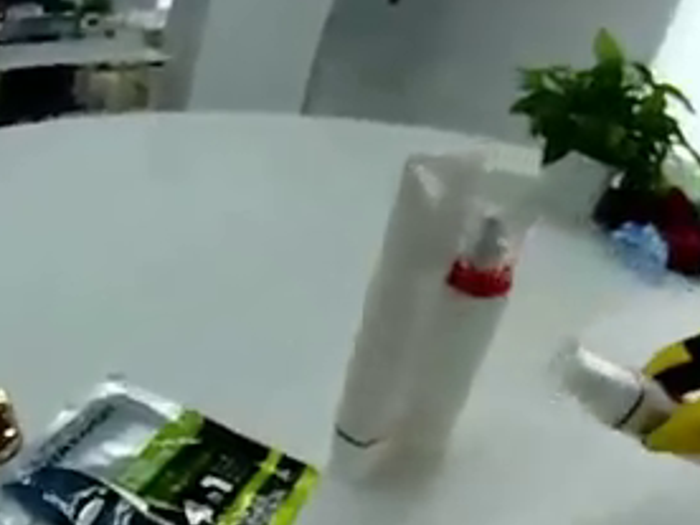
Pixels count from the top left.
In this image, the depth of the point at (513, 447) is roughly 34.4 centimeters.
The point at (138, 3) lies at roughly 449.1 centimeters from the camera.
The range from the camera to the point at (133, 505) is 24.1 centimeters.
